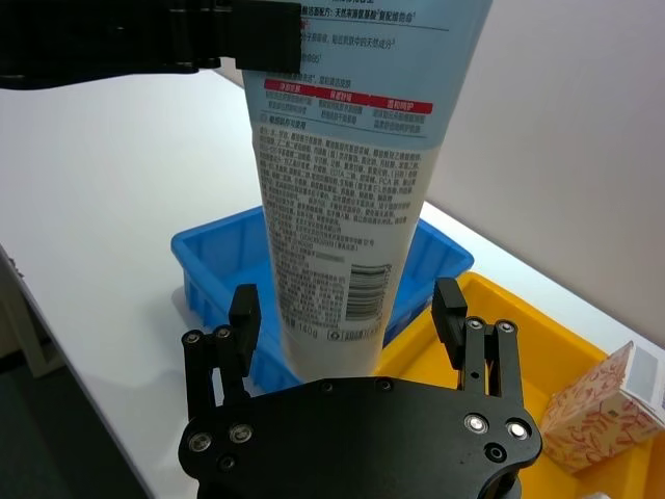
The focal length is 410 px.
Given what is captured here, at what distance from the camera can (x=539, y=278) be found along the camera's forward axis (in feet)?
1.66

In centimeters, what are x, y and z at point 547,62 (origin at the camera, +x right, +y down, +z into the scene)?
(22.8, -19.9, 43.3)

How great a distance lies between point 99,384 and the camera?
0.31 m

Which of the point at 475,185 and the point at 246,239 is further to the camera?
the point at 475,185

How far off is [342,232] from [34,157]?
0.55 m

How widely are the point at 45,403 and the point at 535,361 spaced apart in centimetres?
105.6

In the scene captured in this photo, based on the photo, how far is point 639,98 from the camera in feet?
1.28

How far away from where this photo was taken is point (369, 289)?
0.15 metres

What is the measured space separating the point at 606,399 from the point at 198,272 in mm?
314

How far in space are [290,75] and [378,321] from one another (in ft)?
0.32

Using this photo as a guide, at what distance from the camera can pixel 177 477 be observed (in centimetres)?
27.2

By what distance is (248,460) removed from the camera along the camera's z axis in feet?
0.33

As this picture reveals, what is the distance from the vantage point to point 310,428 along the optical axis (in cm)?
10.8

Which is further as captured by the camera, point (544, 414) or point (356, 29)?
point (544, 414)

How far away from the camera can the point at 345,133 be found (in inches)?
4.55

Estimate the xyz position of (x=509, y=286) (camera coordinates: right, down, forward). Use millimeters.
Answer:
(208, 45, 484)

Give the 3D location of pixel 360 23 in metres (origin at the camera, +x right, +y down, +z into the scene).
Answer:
(0.006, -0.056, 0.100)

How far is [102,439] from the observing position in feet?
2.96

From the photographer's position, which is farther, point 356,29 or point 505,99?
point 505,99

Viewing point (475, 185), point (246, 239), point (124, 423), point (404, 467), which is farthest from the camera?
point (475, 185)

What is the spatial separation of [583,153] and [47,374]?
3.880ft

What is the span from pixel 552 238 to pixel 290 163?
1.551ft

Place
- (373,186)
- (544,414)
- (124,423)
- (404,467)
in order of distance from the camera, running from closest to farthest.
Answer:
(404,467), (373,186), (124,423), (544,414)
